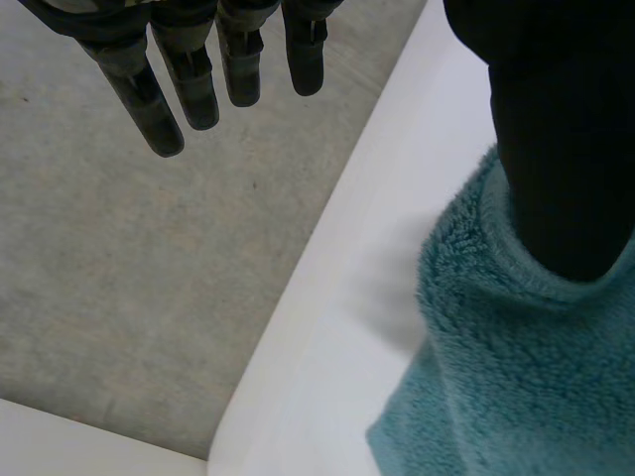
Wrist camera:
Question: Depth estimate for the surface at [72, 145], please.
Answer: 46 cm

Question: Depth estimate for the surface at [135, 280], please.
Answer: 49 cm

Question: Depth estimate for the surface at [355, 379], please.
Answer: 27 cm

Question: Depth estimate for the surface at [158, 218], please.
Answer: 49 cm

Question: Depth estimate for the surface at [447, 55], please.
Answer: 41 cm

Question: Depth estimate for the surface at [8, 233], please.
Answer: 44 cm

